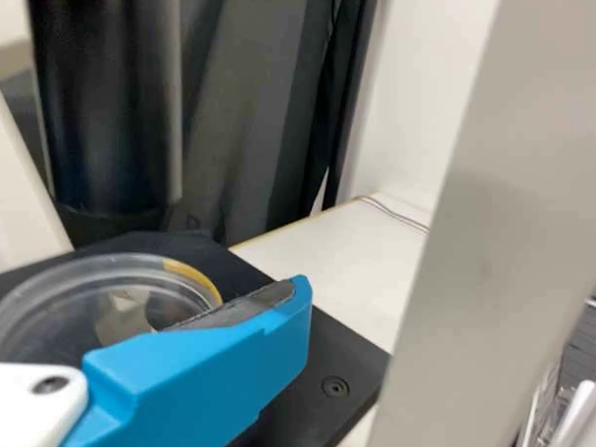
Judging by eye, the point at (x=362, y=355) is 22.1 cm from the camera.
Measured in 3D, the distance from the point at (x=362, y=355) to the point at (x=338, y=337) is 1.6 cm.
From where the picture was taken, the point at (x=347, y=351) is about 22.3 cm away.
Measured from the camera, the point at (x=351, y=372) is 21.1 cm away.
The camera depth at the point at (x=338, y=337) is 23.1 cm.
In camera coordinates, the point at (x=357, y=390) has a depth of 20.3 cm.
From the point at (x=357, y=390) to the point at (x=347, y=351) it is 2.4 cm.
